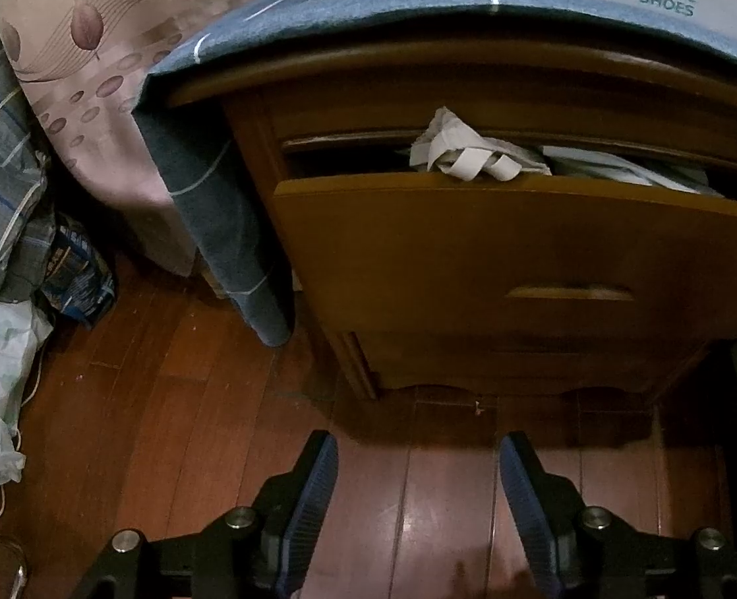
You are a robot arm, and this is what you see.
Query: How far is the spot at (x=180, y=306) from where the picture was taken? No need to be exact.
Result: Around 0.74 meters
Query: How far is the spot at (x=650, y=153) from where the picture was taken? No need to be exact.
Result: Around 0.22 meters
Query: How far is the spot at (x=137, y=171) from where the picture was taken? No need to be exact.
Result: Around 0.56 meters
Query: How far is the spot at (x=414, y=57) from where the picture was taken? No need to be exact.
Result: Around 0.18 meters
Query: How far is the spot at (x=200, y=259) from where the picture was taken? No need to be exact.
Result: Around 0.65 meters
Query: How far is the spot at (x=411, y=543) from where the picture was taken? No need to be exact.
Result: Around 0.44 meters
